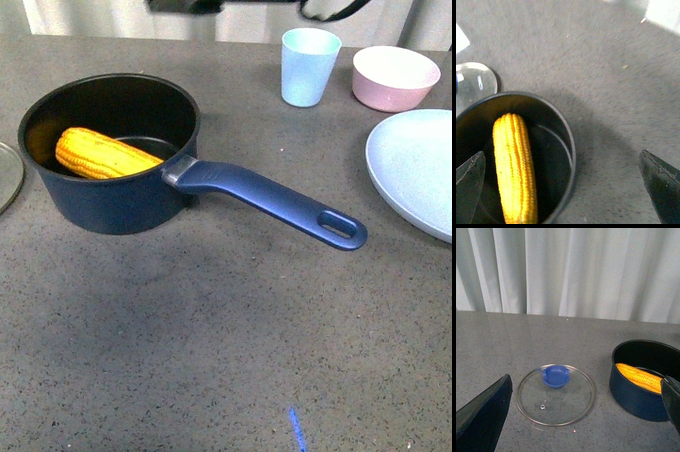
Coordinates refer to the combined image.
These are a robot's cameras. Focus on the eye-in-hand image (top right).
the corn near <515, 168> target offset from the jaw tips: Left: 46 mm, down: 107 mm, forward: 92 mm
